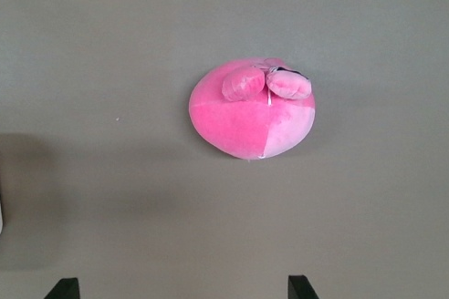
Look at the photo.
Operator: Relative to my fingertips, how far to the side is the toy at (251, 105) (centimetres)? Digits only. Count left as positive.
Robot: -7.0
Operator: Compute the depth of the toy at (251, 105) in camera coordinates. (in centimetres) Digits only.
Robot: 45.2
